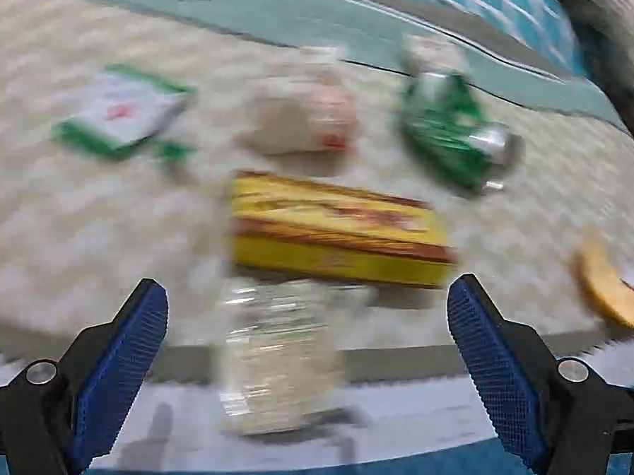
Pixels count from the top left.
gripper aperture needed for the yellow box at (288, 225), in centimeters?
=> 5.3 centimeters
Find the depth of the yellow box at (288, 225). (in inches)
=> 8.9 inches
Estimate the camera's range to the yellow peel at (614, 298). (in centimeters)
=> 28.1 centimeters
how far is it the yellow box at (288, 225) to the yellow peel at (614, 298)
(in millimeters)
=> 274 millimeters
